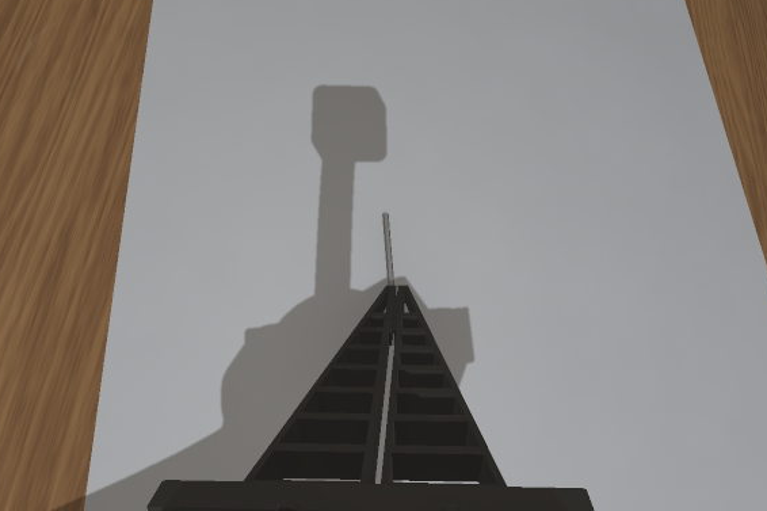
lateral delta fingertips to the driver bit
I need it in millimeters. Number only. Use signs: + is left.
5

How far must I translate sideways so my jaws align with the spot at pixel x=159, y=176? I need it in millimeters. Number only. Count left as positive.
104

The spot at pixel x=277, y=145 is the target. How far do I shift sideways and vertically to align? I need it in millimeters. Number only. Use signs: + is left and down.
[59, -54]

